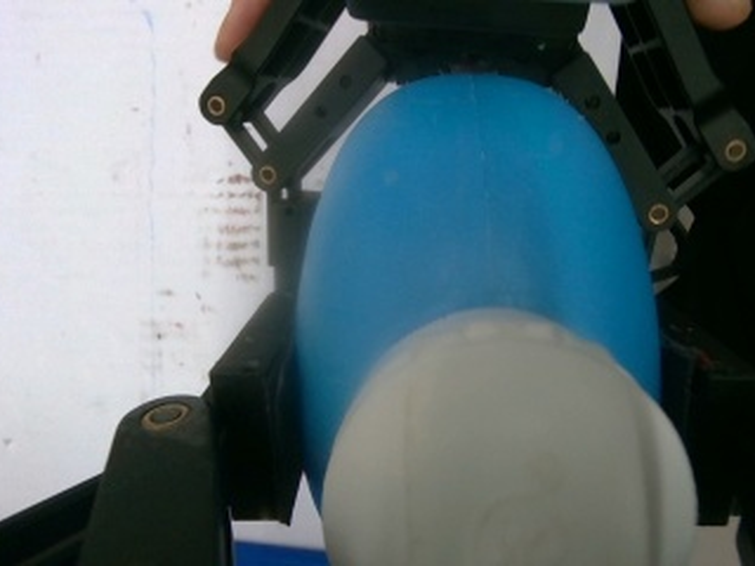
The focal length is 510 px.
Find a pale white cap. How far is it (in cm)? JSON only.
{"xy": [510, 463], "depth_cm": 4.6}
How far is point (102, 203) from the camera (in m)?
0.353
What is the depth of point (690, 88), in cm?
12.4
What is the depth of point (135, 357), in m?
0.366
